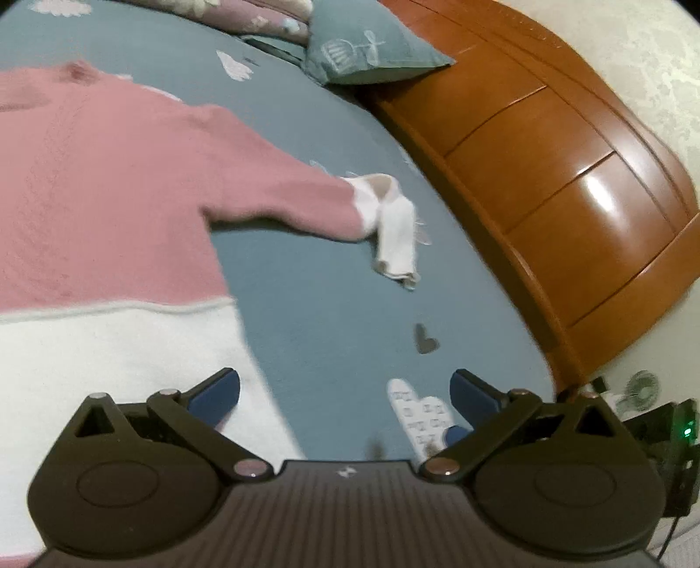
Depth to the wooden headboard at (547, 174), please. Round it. 64 cm
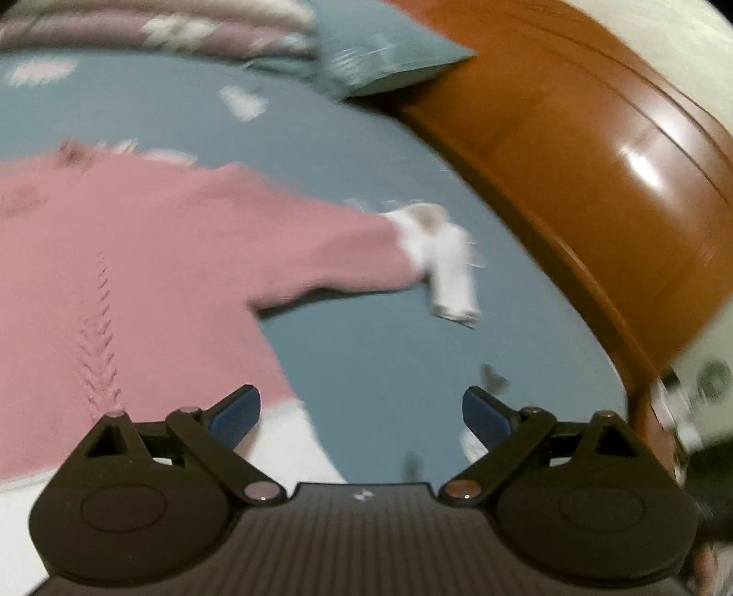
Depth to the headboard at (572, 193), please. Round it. 62 cm
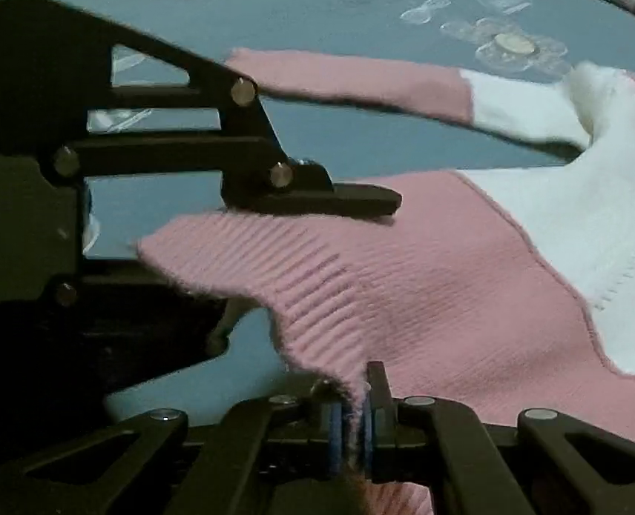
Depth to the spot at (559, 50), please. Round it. 63 cm
